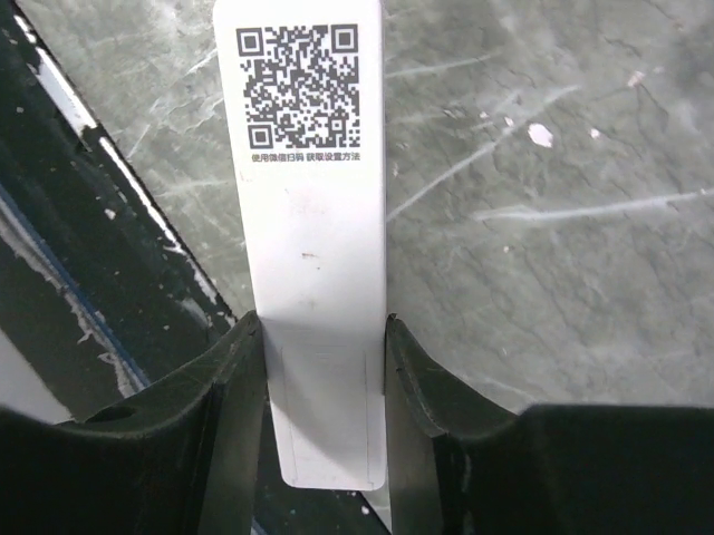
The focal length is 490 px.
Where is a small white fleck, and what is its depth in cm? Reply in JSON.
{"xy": [540, 134], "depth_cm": 14.8}
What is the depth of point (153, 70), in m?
0.175
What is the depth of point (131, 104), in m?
0.182
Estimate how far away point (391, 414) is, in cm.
10.9
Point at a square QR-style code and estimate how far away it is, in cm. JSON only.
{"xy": [300, 58], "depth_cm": 10.0}
